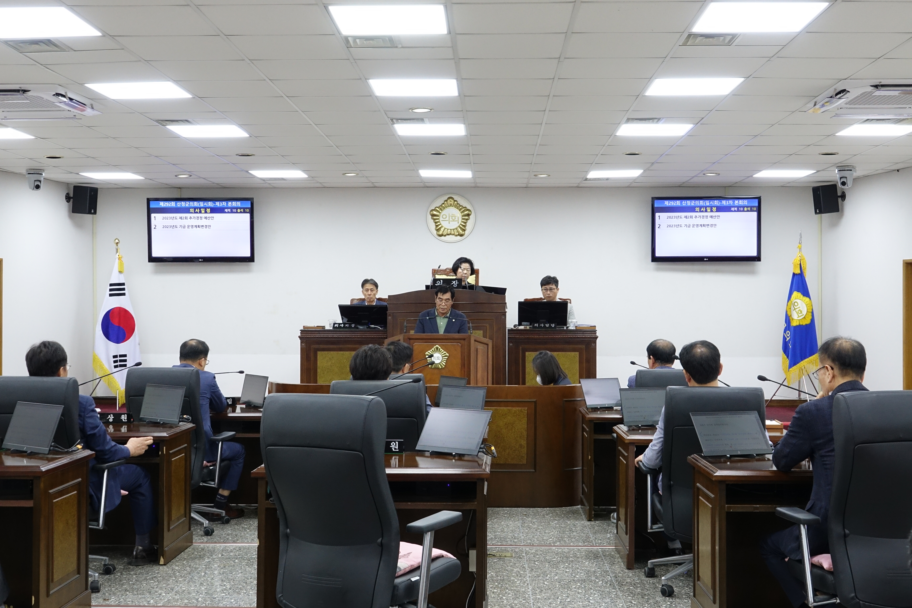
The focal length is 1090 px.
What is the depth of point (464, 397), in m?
6.57
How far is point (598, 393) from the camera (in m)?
8.12
